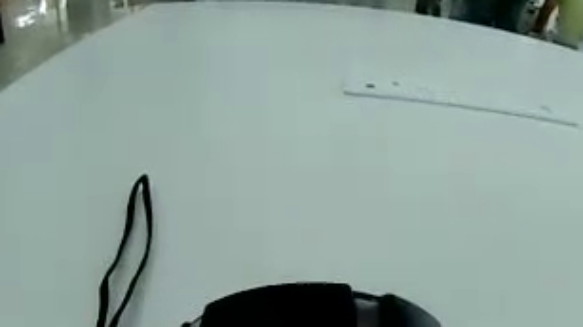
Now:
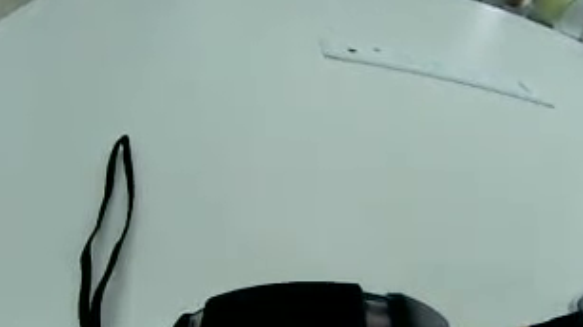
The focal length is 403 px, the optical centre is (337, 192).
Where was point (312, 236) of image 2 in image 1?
[327, 267]
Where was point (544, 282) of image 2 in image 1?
[571, 302]
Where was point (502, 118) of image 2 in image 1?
[525, 141]
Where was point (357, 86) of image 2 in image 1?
[377, 120]
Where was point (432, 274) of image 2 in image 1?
[451, 300]
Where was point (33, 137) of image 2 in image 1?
[59, 178]
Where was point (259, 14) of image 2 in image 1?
[280, 56]
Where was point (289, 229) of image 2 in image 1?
[304, 260]
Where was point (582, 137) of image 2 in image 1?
out of view
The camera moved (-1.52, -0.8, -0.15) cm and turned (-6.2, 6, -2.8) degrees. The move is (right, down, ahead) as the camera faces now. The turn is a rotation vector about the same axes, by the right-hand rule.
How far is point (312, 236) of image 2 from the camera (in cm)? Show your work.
In image 1: (327, 267)
Lens distortion: small
Without the rotation = (327, 267) rotated by (6.2, -6, 2.8) degrees = (282, 221)
Parallax in x = 282 - 312 = -30 px
Pixels from centre = 282 - 337 = -55 px
Depth = (focal length × move right - pixels from centre × move ahead) / parallax = (403 × (-1.52) - (-55) × (-0.15)) / (-30) = (-612.56 - 8.25) / (-30) = -620.81 / (-30) = 20.7 cm
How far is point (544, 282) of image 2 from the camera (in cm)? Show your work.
In image 1: (571, 302)
Lens distortion: too large to triangulate
Depth ≈ 21.8 cm
